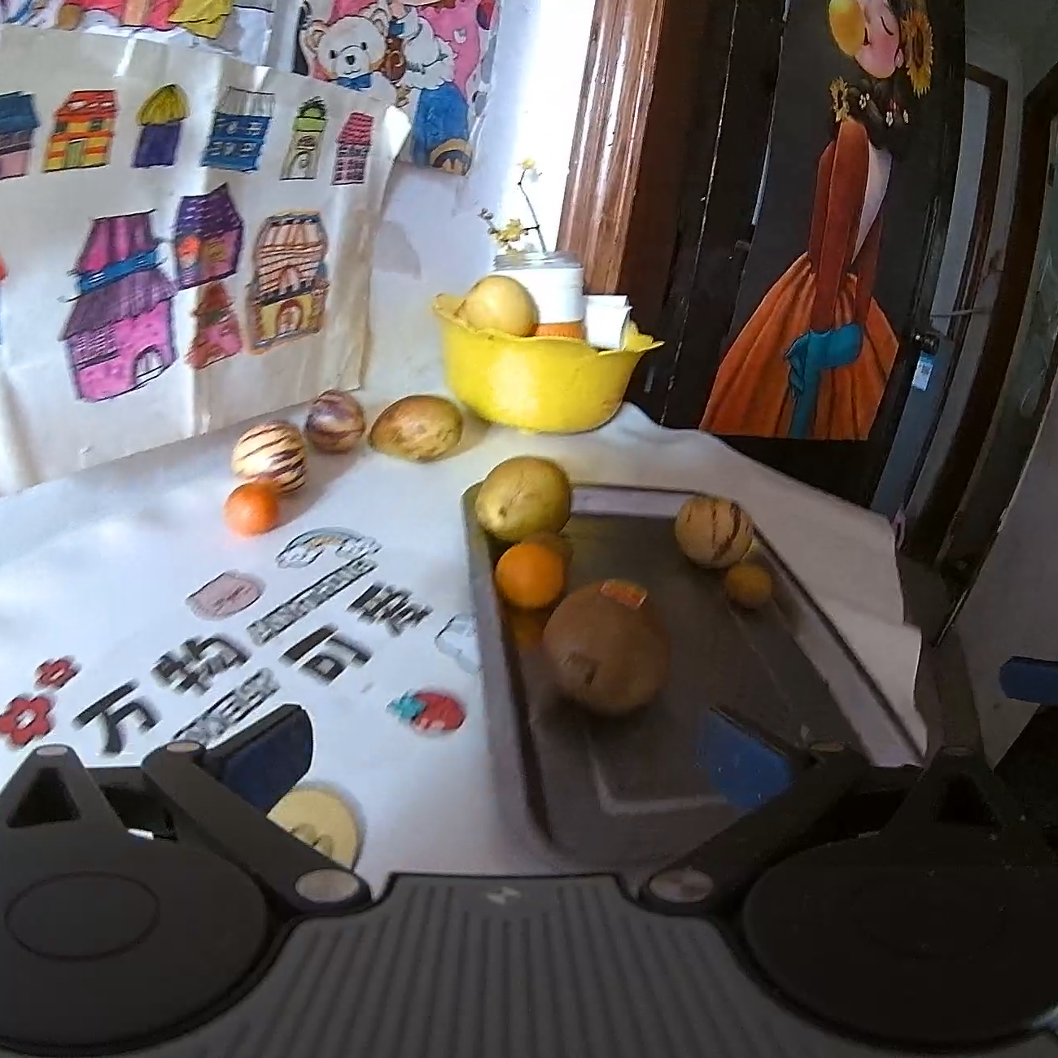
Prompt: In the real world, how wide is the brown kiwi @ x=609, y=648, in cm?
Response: Approx. 4.9 centimeters

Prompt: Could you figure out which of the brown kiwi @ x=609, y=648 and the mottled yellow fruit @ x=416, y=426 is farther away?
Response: The mottled yellow fruit

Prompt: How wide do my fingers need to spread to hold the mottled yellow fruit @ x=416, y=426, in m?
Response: Approx. 0.051 meters

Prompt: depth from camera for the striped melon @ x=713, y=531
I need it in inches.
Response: Approx. 13.9 inches

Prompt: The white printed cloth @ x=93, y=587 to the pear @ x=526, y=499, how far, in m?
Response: Approx. 0.248 meters

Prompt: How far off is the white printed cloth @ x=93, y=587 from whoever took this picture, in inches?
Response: Approx. 10.6 inches

